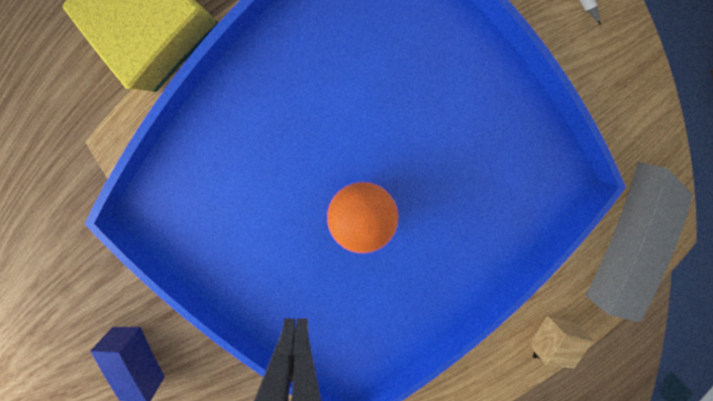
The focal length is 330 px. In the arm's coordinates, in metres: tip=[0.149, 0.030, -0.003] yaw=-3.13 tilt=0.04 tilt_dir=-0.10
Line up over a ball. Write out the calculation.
Ball: at (363, 217)
Spot straight below the gripper: (310, 251)
Offset right in the picture ≈ 0.031 m
Offset up in the picture ≈ 0.038 m
Picture right, in the arm's axes = (cos(yaw), sin(yaw)) = (cos(-3.13), sin(-3.13)) = (-1.000, -0.012)
Picture up, in the arm's axes = (-sin(yaw), cos(yaw)) = (0.012, -1.000)
Move = offset right × picture right + offset up × picture up = 0.031 × (-1.000, -0.012) + 0.038 × (0.012, -1.000) = (-0.031, -0.038) m
New position = tip + move = (0.149, 0.030) + (-0.031, -0.038) = (0.118, -0.008) m
Length of the move = √((-0.031)² + (-0.038)²) = 0.049 m
Lined up already (within 0.02 m)? 0.049 ≥ 0.02, so no
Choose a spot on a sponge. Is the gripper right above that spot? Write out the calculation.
Sponge: at (140, 28)
Spot straight below the gripper: (310, 251)
Offset right in the picture ≈ -0.101 m
Offset up in the picture ≈ 0.152 m
Picture right, in the arm's axes = (cos(yaw), sin(yaw)) = (cos(-3.13), sin(-3.13)) = (-1.000, -0.012)
Picture up, in the arm's axes = (-sin(yaw), cos(yaw)) = (0.012, -1.000)
Move = offset right × picture right + offset up × picture up = -0.101 × (-1.000, -0.012) + 0.152 × (0.012, -1.000) = (0.103, -0.151) m
New position = tip + move = (0.149, 0.030) + (0.103, -0.151) = (0.252, -0.121) m
Length of the move = √(0.103² + (-0.151)²) = 0.183 m
Lined up (within 0.02 m)? 0.183 ≥ 0.02, so no
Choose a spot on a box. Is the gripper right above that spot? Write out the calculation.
Box: at (641, 243)
Spot straight below the gripper: (310, 251)
Offset right in the picture ≈ 0.277 m
Offset up in the picture ≈ 0.019 m
Picture right, in the arm's axes = (cos(yaw), sin(yaw)) = (cos(-3.13), sin(-3.13)) = (-1.000, -0.012)
Picture up, in the arm's axes = (-sin(yaw), cos(yaw)) = (0.012, -1.000)
Move = offset right × picture right + offset up × picture up = 0.277 × (-1.000, -0.012) + 0.019 × (0.012, -1.000) = (-0.277, -0.022) m
New position = tip + move = (0.149, 0.030) + (-0.277, -0.022) = (-0.128, 0.008) m
Length of the move = √((-0.277)² + (-0.022)²) = 0.278 m
Lined up (within 0.02 m)? 0.278 ≥ 0.02, so no
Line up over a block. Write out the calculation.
Block: at (128, 365)
Spot straight below the gripper: (310, 251)
Offset right in the picture ≈ -0.154 m
Offset up in the picture ≈ -0.095 m
Picture right, in the arm's axes = (cos(yaw), sin(yaw)) = (cos(-3.13), sin(-3.13)) = (-1.000, -0.012)
Picture up, in the arm's axes = (-sin(yaw), cos(yaw)) = (0.012, -1.000)
Move = offset right × picture right + offset up × picture up = -0.154 × (-1.000, -0.012) + (-0.095) × (0.012, -1.000) = (0.153, 0.097) m
New position = tip + move = (0.149, 0.030) + (0.153, 0.097) = (0.302, 0.127) m
Length of the move = √(0.153² + 0.097²) = 0.181 m
Lined up already (within 0.02 m)? 0.181 ≥ 0.02, so no
